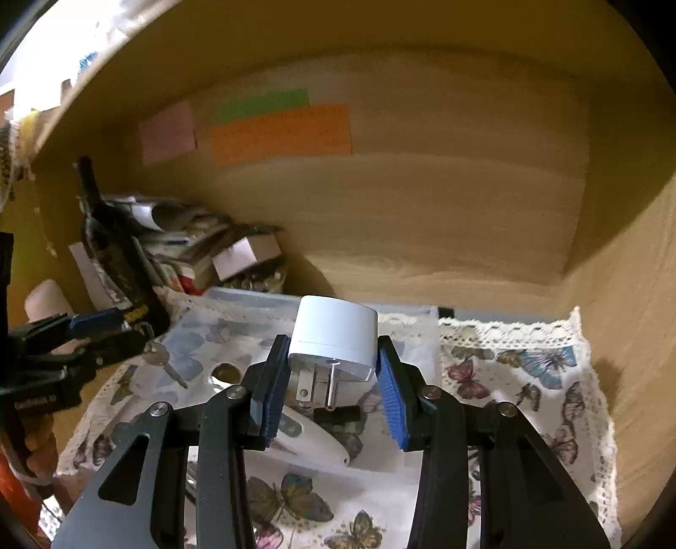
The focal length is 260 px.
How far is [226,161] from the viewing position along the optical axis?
0.33m

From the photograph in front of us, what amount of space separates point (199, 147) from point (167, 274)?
19.7 cm

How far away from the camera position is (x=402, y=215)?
0.31 meters

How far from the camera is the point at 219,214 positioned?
0.37m

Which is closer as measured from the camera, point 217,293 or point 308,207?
point 217,293

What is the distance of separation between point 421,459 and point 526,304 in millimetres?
284

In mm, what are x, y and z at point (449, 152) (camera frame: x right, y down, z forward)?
(134, -144, 249)

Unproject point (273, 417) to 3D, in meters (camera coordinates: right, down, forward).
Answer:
(-0.018, 0.044, 0.074)

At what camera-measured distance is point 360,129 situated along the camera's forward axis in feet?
0.87

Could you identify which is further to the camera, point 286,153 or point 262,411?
point 286,153

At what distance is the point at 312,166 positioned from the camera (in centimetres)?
30.5

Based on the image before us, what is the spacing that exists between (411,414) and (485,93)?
0.31 m

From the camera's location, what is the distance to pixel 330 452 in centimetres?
18.6

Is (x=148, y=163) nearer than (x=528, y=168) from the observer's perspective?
No

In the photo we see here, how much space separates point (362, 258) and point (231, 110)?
279 mm

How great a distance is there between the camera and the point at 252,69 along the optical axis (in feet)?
0.79

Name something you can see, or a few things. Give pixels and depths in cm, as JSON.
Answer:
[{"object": "butterfly cloth", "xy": [528, 393], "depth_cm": 19.9}, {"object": "white plug adapter", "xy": [336, 338], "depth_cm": 10.3}]

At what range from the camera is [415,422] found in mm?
66
